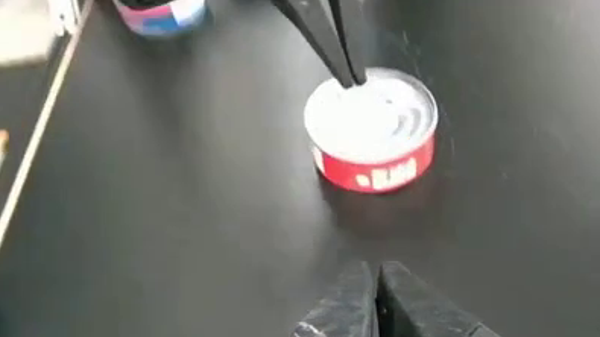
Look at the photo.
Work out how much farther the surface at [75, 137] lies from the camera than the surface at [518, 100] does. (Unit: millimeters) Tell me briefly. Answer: The surface at [75, 137] is 54 millimetres farther back.
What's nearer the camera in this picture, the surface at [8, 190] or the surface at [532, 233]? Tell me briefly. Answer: Should be the surface at [532, 233].
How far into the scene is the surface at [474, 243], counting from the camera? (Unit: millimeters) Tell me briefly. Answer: It's about 289 millimetres away.
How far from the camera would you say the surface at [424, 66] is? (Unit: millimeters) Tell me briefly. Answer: 399 millimetres, roughly.
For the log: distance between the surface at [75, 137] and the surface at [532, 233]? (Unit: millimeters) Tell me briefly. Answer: roughly 349 millimetres
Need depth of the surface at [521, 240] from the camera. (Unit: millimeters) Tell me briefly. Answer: The camera is 285 millimetres from the surface at [521, 240].
